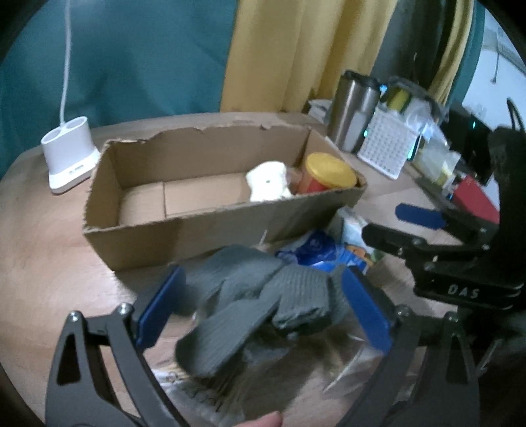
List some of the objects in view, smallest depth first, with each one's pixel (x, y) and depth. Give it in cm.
clear plastic bag: [350, 361], 12.6 cm
blue plastic package: [316, 249], 17.5 cm
red container yellow lid: [330, 171], 18.8 cm
white object: [268, 181], 21.2 cm
cardboard box: [181, 193], 22.1 cm
white object: [417, 115], 25.9 cm
white object: [387, 144], 31.7 cm
white object: [319, 109], 48.9 cm

